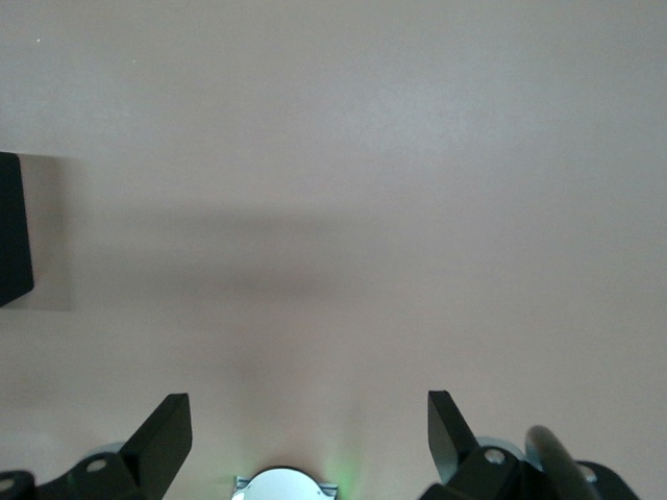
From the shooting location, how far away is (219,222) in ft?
2.062

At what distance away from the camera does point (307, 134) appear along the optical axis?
595 mm

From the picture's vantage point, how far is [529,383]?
0.664 metres

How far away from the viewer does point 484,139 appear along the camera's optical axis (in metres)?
0.585

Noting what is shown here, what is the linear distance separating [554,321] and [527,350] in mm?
63

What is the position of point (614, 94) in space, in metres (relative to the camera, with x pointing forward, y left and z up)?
(0.565, -0.394, 0.223)

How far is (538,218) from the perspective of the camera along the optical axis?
607 millimetres

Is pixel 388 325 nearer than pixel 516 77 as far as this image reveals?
No

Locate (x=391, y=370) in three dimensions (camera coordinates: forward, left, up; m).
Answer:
(0.670, -0.092, -0.197)

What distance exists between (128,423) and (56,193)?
414mm

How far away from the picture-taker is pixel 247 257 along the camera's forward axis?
25.16 inches

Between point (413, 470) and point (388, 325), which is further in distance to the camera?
point (413, 470)

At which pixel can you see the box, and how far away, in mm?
(13, 229), 597 mm

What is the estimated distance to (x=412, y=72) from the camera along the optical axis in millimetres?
570

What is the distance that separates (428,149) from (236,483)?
0.672 meters

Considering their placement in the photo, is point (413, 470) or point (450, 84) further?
point (413, 470)

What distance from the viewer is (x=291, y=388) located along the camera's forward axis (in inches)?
26.95

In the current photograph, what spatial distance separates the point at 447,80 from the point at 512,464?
567 millimetres
